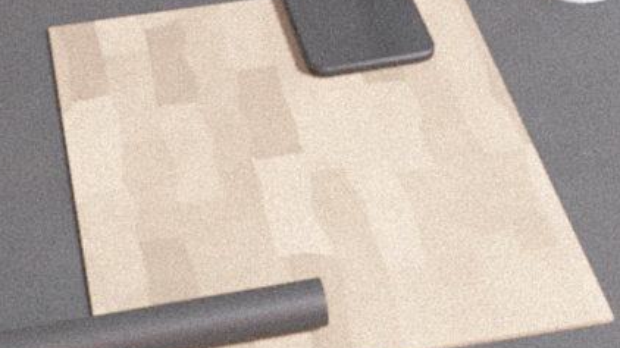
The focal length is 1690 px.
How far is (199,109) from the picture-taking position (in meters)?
0.955

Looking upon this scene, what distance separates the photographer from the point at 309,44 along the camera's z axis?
0.984m

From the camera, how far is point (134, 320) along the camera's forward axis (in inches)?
31.51

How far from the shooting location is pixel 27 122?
95.2 cm

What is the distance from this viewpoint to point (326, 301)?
2.668 feet

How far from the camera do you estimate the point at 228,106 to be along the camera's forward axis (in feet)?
3.137
